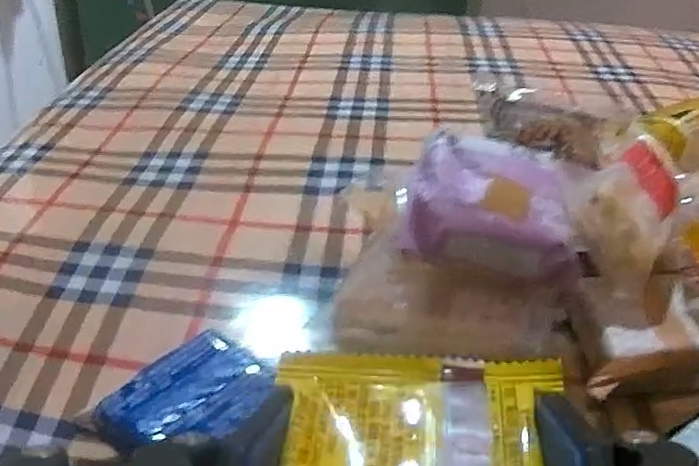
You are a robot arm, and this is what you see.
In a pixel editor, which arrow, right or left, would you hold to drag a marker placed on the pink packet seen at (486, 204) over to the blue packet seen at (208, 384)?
left
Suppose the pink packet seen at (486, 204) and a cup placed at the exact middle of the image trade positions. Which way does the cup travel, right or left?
right
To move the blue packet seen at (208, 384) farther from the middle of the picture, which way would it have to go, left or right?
left
